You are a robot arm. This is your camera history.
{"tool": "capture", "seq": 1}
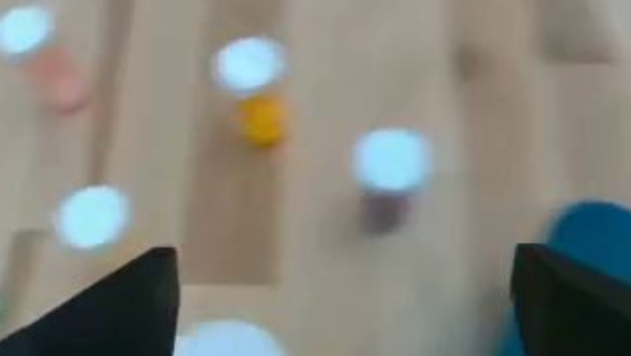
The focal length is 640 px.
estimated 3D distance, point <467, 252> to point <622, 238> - 0.070 metres
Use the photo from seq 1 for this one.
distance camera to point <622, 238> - 0.244 metres
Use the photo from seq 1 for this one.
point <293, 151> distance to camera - 0.321 metres
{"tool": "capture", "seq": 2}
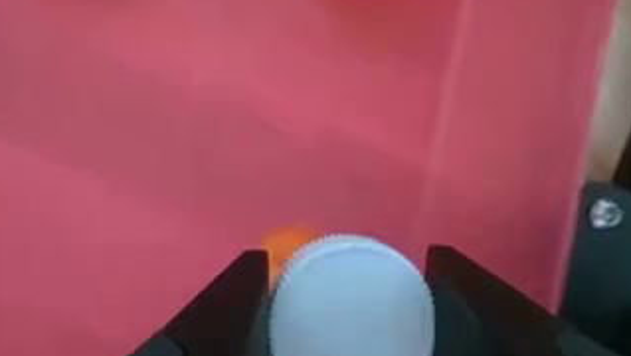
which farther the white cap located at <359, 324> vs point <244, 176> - point <244, 176>
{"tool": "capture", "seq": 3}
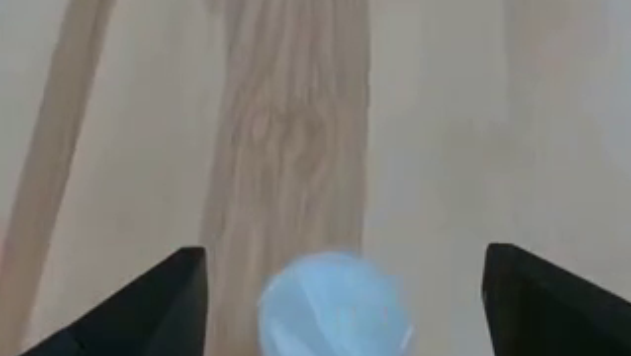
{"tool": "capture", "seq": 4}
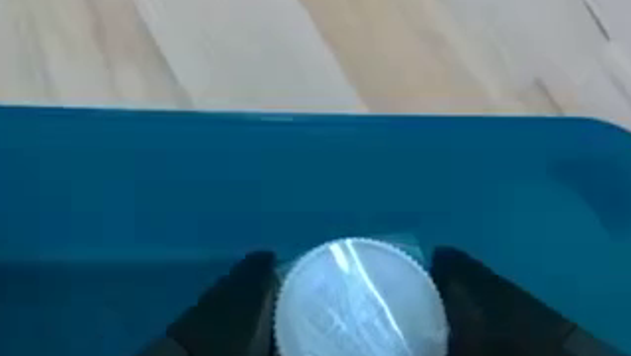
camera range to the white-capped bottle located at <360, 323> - 0.099 metres
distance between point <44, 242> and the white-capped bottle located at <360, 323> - 0.087 metres
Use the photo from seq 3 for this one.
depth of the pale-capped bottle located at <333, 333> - 0.097 metres
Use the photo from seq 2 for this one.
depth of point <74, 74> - 0.188 metres
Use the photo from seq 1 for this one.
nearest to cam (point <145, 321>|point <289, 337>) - point <145, 321>
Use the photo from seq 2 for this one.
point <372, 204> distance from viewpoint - 0.209 metres
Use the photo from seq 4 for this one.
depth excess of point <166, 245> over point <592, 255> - 0.032 metres
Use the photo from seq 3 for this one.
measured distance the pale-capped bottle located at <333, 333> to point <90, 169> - 0.120 metres
